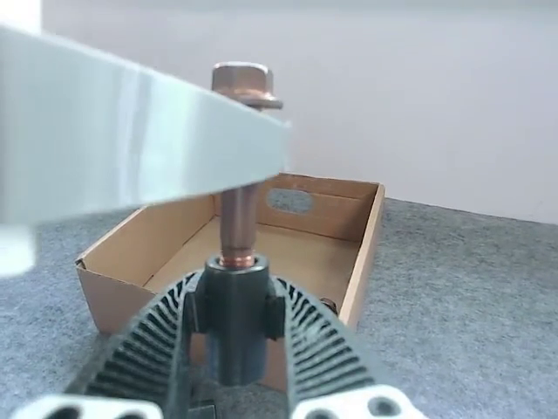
distance from camera to the dark sleeve at pixel (233,336)? Answer in a sentence.
The dark sleeve at pixel (233,336) appears at a camera distance of 4.4 inches.
For this image, is the surface at (474,357) less than 5 inches away from the camera?
no
how far away is the surface at (289,98) from the surface at (172,375)
Answer in a sentence.
Between the surface at (172,375) and the surface at (289,98), the distance is 17.5 inches.
For this image, is the camera closer to the surface at (418,203) or not, when compared with the surface at (221,273)?
no
Along the viewing direction, how far away is the surface at (380,15)? Answer in a sentence.
Measured from the camera, the surface at (380,15) is 16.4 inches away.
Judge whether the surface at (460,104) lies more than 8 inches away from the camera.
yes
camera to the surface at (172,375) distance pls
Answer in a sentence.
The range from the camera to the surface at (172,375) is 3.3 inches.
Where along the depth axis is the surface at (289,98), counting from the camera? Answer in a sentence.
From the look of it, the surface at (289,98) is 19.4 inches from the camera.
